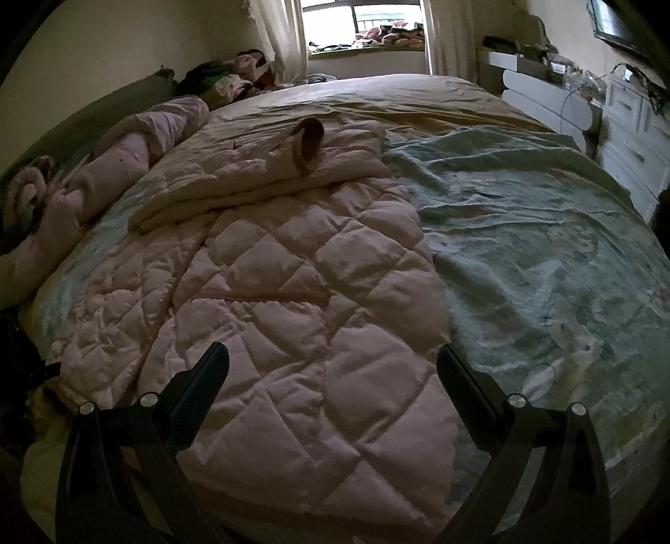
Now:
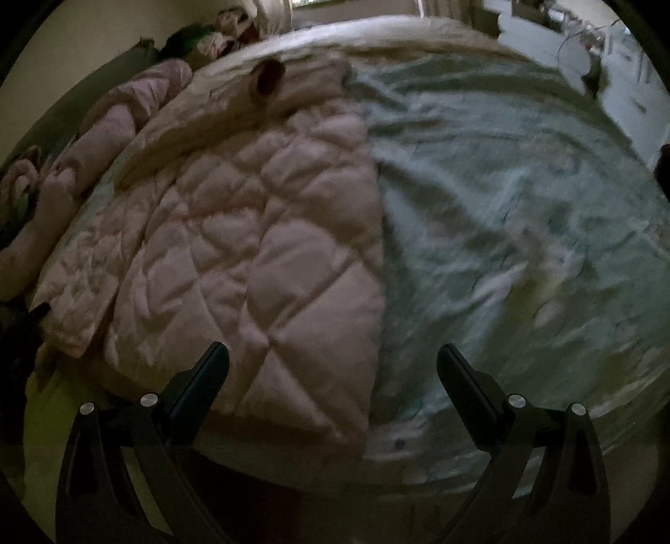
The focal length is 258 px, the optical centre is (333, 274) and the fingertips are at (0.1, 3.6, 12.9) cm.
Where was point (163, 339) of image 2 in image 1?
[219, 439]
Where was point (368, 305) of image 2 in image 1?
[452, 414]
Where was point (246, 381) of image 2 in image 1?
[331, 485]
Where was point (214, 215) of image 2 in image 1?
[268, 303]
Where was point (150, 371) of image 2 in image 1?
[203, 469]
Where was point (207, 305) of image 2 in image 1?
[279, 413]
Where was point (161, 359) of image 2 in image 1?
[219, 460]
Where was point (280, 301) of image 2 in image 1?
[371, 416]
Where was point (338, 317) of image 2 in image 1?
[427, 428]
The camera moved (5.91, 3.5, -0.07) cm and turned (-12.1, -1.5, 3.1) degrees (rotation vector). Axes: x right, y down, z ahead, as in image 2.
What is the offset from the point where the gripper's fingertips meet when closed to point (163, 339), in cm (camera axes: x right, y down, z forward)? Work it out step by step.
Match in image 1: (219, 439)
Lens distortion: too large to triangulate
Depth: about 15.3 cm
Right of the camera: about -12.4 cm
Down from the camera: about 4.8 cm
Offset = (right, down, depth) - fingertips = (-12.4, 4.8, 15.3) - (0.1, 3.6, 12.9) = (-12.5, 1.2, 2.4) cm
Between the fingers? no
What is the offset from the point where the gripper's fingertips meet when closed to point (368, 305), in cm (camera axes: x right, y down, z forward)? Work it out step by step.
Match in image 1: (452, 414)
Lens distortion: too large to triangulate
Depth: about 14.2 cm
Right of the camera = (x - centre x) * depth / focal length = (368 - 333) * 14.2 / 258 = 1.9 cm
Down from the camera = (y - centre y) * depth / focal length = (305 - 274) * 14.2 / 258 = 1.7 cm
Offset = (right, down, depth) - fingertips = (1.9, 1.7, 14.2) - (0.1, 3.6, 12.9) = (1.8, -1.9, 1.3) cm
Between the fingers? no
